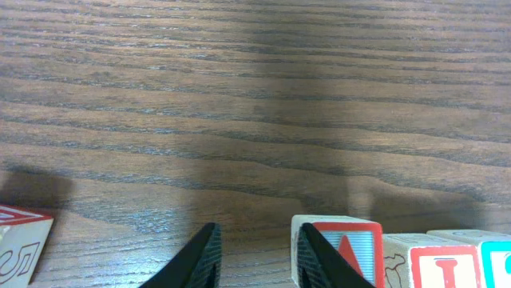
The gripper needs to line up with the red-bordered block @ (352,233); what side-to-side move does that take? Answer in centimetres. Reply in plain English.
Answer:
To line the gripper up with the red-bordered block @ (352,233), it needs to move 3.8cm to the right.
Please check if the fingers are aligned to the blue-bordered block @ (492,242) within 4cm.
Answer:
no
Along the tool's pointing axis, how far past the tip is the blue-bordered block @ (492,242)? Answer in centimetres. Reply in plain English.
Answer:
The approach-axis offset between the TCP and the blue-bordered block @ (492,242) is 0.6cm.
